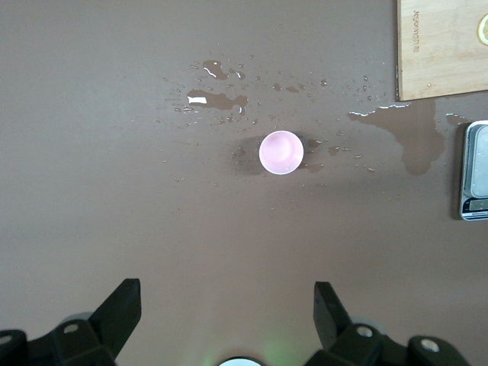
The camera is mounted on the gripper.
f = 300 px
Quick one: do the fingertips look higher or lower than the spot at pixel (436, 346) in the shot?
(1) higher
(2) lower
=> (1) higher
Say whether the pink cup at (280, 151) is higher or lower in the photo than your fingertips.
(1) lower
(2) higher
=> (2) higher
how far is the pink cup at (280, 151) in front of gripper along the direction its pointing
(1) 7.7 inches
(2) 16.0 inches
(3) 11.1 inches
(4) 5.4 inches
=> (2) 16.0 inches
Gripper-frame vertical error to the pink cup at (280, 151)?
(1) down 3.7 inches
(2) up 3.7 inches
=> (2) up 3.7 inches
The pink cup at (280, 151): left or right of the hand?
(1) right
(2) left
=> (1) right
